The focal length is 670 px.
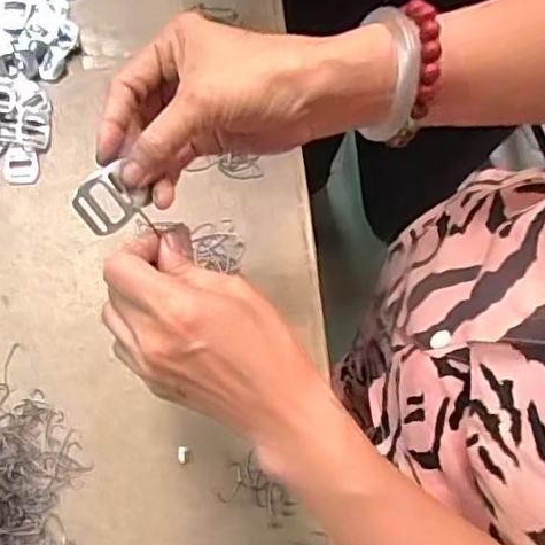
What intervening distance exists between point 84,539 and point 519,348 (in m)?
0.350

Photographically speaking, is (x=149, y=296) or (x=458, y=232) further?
(x=458, y=232)

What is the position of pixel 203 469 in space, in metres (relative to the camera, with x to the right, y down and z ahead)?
(-0.056, 0.157, 0.519)

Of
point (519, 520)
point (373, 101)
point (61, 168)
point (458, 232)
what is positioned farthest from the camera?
point (61, 168)

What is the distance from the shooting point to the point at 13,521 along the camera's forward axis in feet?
1.563

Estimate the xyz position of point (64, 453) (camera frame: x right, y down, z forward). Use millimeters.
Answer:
(-166, 145, 505)

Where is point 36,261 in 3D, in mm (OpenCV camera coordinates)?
(-203, -10, 548)

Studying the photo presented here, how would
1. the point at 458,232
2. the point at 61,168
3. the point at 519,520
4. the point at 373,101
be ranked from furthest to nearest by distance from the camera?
the point at 61,168 > the point at 458,232 > the point at 373,101 > the point at 519,520

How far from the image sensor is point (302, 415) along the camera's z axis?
1.036ft

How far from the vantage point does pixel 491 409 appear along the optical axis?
0.341 meters

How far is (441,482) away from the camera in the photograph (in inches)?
16.41

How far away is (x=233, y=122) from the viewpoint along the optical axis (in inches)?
13.06

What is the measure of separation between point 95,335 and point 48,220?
0.358ft

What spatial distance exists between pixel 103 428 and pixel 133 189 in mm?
254

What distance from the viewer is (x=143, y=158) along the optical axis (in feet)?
1.083

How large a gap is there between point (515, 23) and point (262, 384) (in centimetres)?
21.4

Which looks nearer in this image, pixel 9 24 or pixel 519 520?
pixel 519 520

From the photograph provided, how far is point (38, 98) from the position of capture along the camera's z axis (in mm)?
588

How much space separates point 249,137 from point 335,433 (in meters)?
0.151

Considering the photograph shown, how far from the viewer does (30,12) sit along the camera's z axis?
1.975 ft

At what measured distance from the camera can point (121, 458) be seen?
1.685ft

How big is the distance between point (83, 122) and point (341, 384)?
2.377ft
